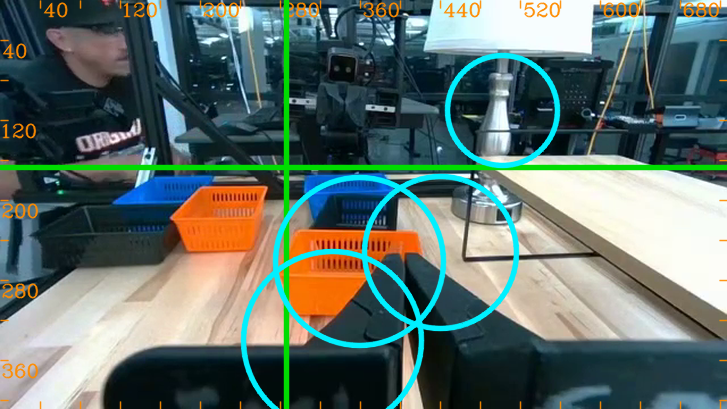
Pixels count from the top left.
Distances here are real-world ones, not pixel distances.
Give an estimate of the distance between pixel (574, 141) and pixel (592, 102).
approximately 0.8 ft

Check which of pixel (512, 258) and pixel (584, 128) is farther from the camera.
pixel (584, 128)

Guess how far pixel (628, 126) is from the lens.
approximately 8.4 ft

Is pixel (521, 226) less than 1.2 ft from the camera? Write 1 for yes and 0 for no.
0

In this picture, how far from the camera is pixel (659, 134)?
approximately 8.8 ft

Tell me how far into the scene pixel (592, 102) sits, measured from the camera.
approximately 7.7 ft

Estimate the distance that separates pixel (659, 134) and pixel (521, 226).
approximately 9.3 ft

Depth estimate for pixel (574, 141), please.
approximately 8.0 ft

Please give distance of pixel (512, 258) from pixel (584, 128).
approximately 7.3 ft

